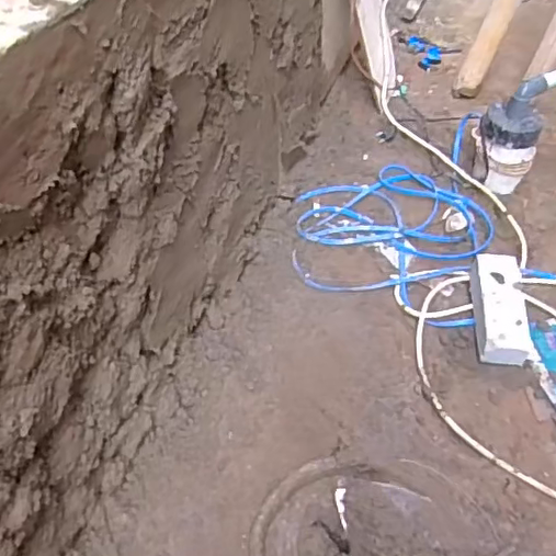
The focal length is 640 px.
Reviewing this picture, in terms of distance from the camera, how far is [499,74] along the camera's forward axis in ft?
6.09

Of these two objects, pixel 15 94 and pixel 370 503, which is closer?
pixel 15 94

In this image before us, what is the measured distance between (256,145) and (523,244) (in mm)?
578

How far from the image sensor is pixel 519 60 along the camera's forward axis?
6.075 feet

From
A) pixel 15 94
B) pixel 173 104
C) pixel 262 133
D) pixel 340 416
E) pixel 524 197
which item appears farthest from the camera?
pixel 524 197

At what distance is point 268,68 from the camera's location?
113.2 cm

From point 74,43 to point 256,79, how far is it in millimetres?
519

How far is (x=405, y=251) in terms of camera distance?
1.30m

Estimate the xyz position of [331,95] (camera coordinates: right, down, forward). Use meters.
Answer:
(0.143, -0.476, 1.651)

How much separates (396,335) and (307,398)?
0.21m

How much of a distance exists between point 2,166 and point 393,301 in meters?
0.78

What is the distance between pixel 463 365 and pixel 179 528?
542mm

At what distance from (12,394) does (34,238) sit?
0.527 feet

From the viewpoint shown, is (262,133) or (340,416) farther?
(262,133)

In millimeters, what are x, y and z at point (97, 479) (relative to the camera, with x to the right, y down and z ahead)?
(-244, 274, 899)

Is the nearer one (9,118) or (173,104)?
(9,118)

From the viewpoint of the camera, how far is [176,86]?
82.5 centimetres

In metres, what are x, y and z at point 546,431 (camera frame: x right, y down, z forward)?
(0.428, 0.243, 0.994)

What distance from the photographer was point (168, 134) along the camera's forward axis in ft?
2.77

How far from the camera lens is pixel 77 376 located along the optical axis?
813 mm

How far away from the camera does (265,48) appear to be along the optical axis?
43.41 inches

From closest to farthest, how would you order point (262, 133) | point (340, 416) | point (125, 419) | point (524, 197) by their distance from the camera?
1. point (125, 419)
2. point (340, 416)
3. point (262, 133)
4. point (524, 197)

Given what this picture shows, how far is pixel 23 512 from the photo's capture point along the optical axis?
719mm
